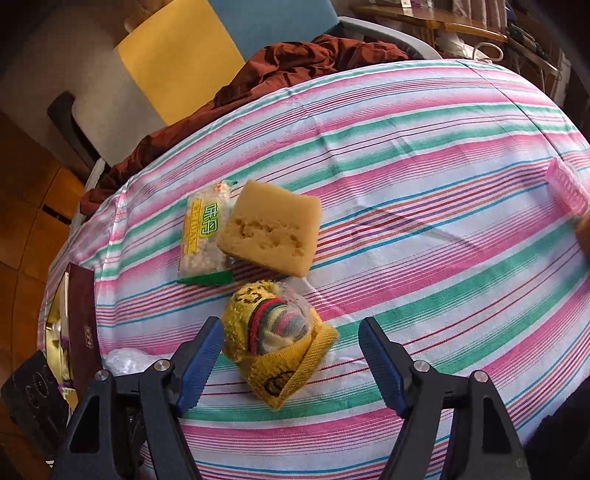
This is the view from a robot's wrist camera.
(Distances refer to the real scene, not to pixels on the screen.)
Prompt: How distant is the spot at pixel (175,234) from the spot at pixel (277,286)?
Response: About 16 centimeters.

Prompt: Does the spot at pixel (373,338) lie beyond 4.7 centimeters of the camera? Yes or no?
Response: Yes.

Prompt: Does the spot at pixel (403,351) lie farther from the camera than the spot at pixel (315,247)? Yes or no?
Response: No.

